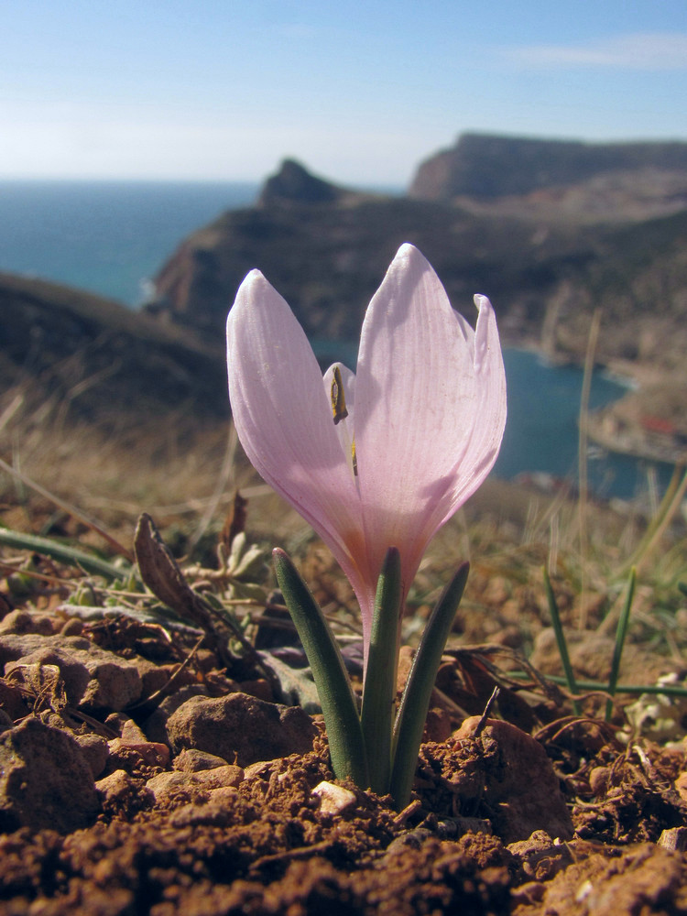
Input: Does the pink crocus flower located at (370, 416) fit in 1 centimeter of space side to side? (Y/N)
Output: N
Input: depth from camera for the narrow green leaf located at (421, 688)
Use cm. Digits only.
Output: 9.8
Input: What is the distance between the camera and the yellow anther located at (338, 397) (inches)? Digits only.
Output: 4.0
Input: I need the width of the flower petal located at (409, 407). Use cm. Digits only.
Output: 1.1
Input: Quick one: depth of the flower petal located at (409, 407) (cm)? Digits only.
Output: 9.7
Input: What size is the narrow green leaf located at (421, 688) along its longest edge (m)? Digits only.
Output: 0.022
